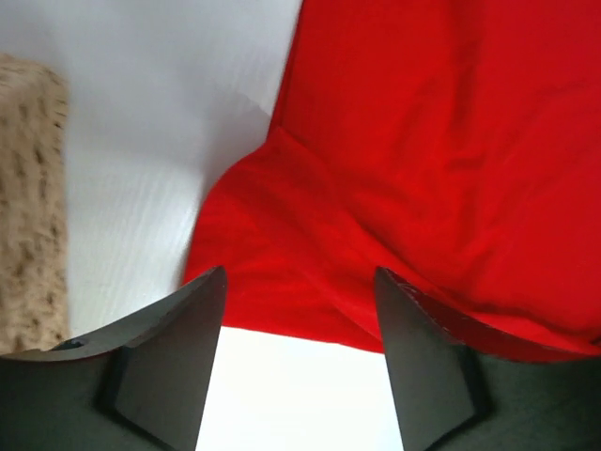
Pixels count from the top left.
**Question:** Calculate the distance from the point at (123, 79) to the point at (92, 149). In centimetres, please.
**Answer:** 3.6

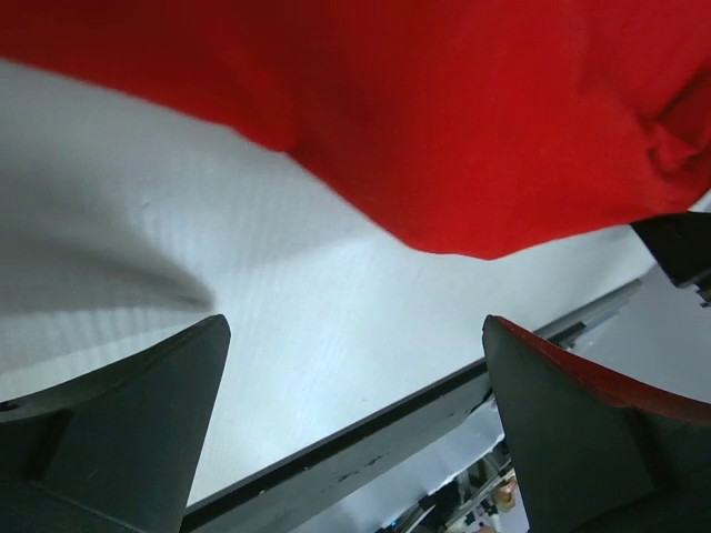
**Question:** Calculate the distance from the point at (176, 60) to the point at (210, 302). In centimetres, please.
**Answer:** 7.9

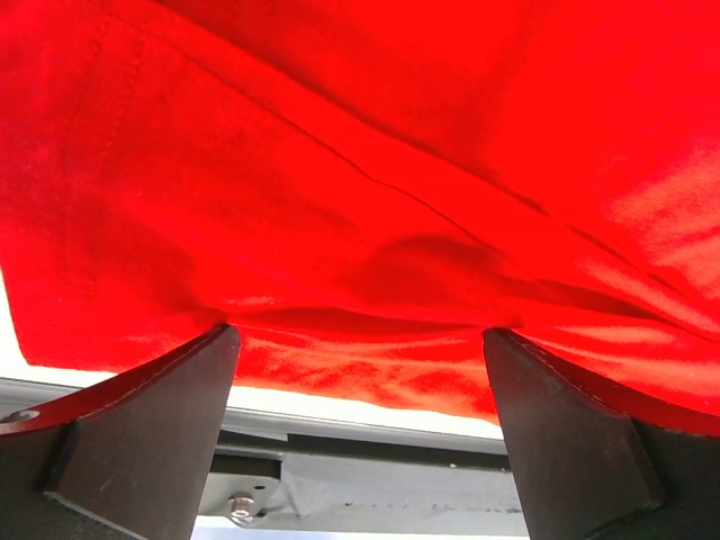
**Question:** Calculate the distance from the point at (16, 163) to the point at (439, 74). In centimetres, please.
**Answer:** 8.8

